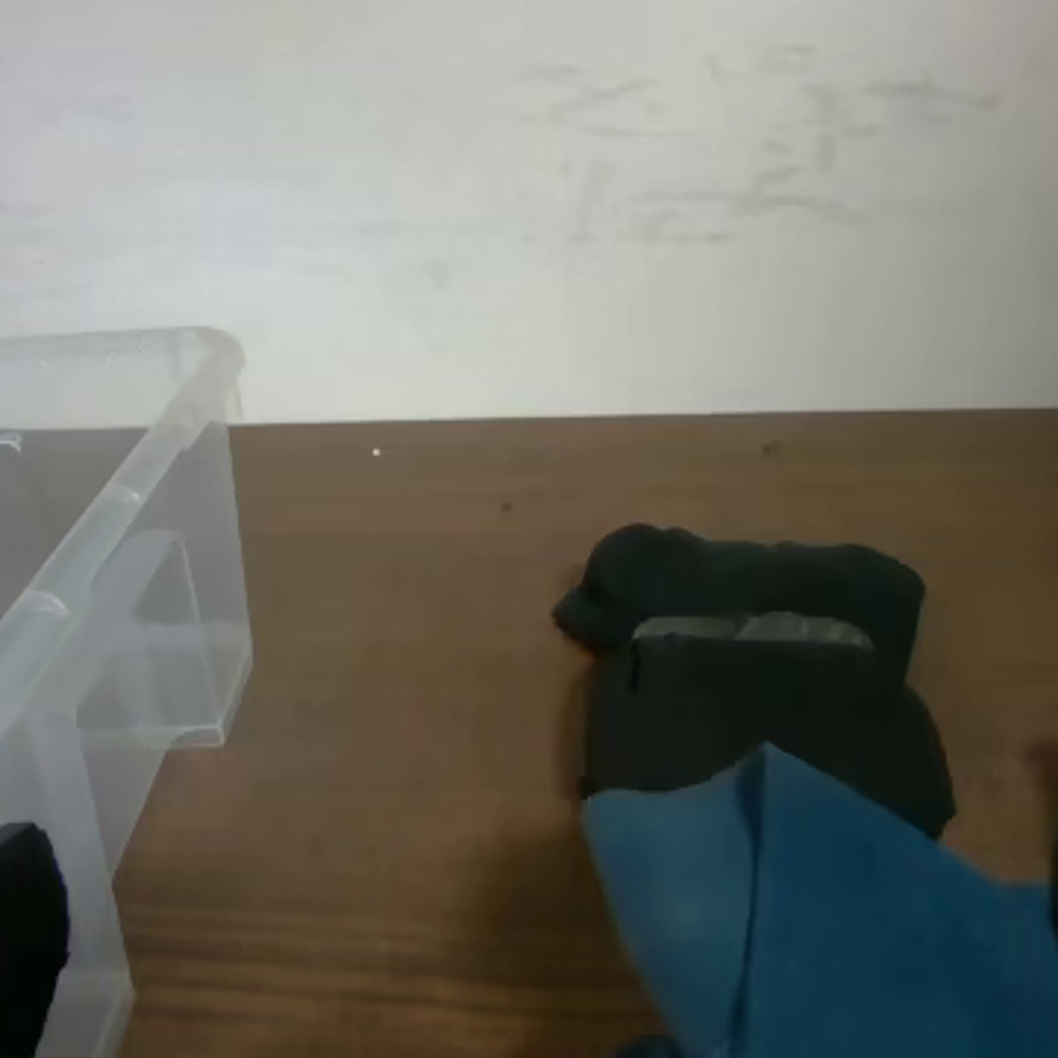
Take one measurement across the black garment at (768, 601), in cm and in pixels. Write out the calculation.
True size: about 13.6 cm
Edges: (583, 581), (917, 617)
Size in the image = sqrt((917 - 583)^2 + (617 - 581)^2) = 336 px
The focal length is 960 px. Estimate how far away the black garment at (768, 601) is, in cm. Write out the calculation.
Distance from the camera = focal length * true size / size in the image = 960 * 13.6 / 336 = 38.9 cm
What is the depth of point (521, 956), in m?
0.283
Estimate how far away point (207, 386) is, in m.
0.344
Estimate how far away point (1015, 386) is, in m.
0.601
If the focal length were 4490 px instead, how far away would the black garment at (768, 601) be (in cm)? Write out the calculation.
Distance from the camera = focal length * true size / size in the image = 4490 * 13.6 / 336 = 181.7 cm
